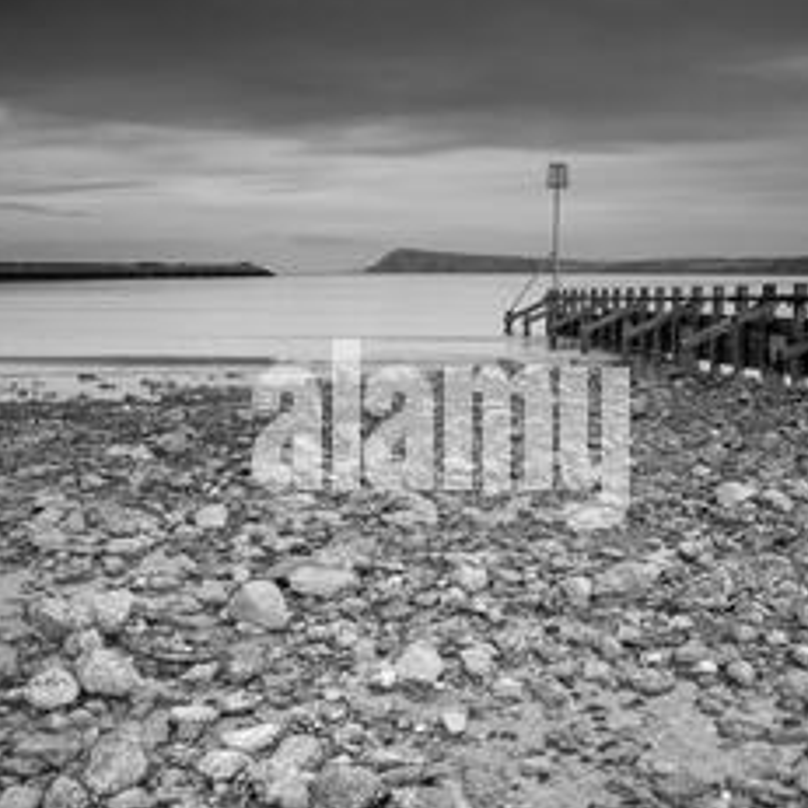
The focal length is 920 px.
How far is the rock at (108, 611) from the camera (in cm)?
480.1
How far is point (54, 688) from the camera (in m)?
4.016
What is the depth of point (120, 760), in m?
3.463
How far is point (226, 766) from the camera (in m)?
3.516
